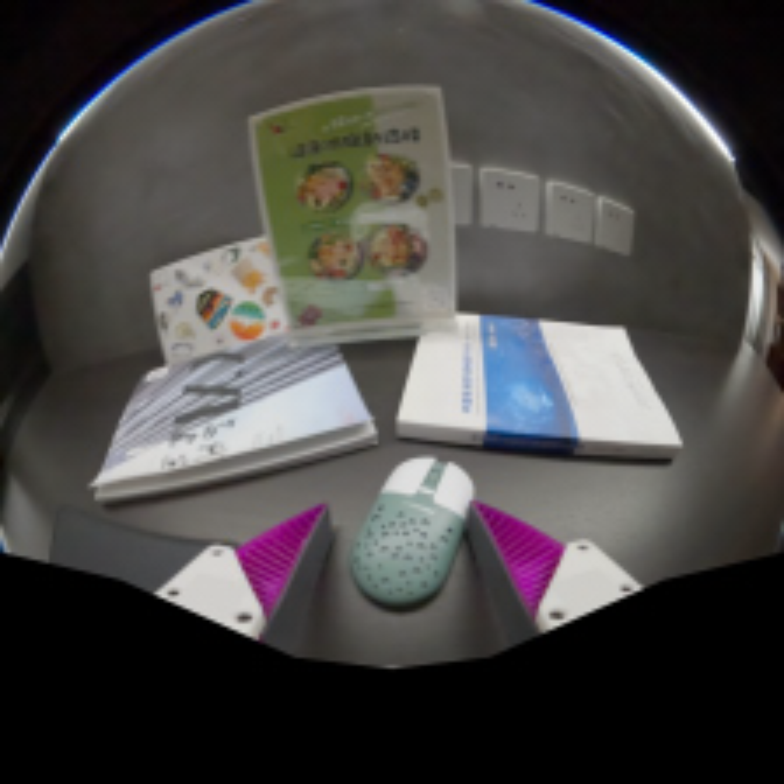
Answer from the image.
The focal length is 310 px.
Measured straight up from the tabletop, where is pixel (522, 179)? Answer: about 0.230m
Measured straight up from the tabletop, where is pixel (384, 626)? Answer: about 0.000m
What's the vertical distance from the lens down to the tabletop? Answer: about 0.192m
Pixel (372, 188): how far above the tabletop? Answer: about 0.200m
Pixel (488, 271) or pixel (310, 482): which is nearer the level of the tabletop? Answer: pixel (310, 482)
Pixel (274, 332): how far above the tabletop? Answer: about 0.019m
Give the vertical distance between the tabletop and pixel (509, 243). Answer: about 0.128m
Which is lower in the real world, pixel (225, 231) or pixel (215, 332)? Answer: pixel (215, 332)
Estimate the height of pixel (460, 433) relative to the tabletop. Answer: about 0.016m
